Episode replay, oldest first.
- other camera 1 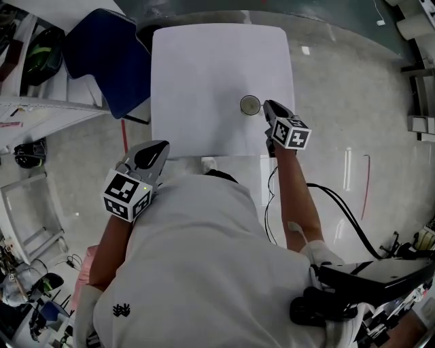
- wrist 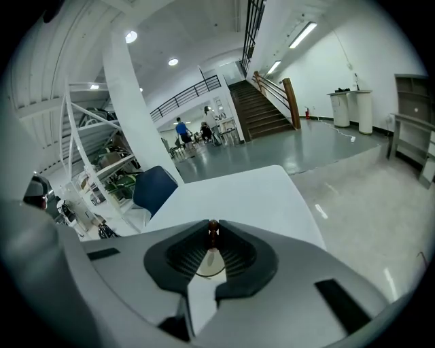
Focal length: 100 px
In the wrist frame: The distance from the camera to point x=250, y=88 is 13.3 feet.
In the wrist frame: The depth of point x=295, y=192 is 0.9 feet.
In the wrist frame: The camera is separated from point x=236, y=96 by 6.9 feet.
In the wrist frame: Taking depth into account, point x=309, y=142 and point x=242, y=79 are 21.5 feet apart.
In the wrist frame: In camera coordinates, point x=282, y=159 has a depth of 4.1 feet.
